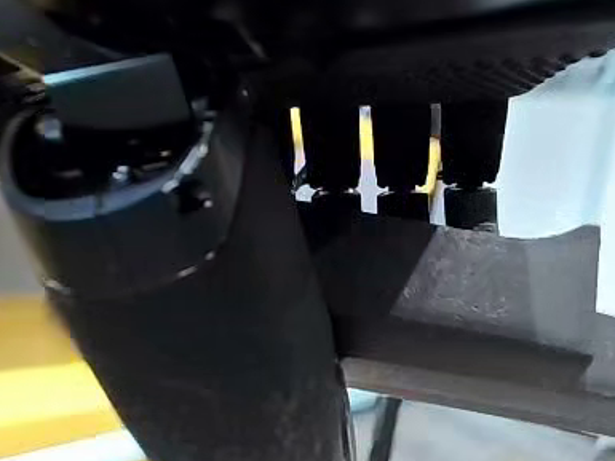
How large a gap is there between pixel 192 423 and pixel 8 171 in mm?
45

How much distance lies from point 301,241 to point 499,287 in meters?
0.04

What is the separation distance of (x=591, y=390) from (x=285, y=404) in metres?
0.05

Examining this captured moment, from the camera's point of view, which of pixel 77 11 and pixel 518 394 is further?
pixel 518 394

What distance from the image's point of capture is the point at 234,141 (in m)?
0.06

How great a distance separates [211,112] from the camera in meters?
0.06

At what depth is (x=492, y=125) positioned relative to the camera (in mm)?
111

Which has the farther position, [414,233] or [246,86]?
[414,233]

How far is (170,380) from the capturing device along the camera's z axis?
0.240ft

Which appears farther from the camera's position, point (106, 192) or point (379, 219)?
point (379, 219)

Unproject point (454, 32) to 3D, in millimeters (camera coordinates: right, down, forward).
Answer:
(19, -25, 59)

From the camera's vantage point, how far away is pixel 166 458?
0.08 metres

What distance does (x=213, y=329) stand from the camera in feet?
0.22

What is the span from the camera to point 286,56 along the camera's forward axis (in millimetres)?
62

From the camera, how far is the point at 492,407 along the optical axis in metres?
0.09

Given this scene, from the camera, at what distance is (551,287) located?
0.289 feet

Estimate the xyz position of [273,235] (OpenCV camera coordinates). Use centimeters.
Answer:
(-0.4, 0.1, 6.6)

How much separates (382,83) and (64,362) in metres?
0.67

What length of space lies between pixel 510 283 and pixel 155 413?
2.56 inches

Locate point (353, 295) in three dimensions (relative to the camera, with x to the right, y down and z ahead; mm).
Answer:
(9, 11, 84)

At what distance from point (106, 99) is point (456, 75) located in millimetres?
49
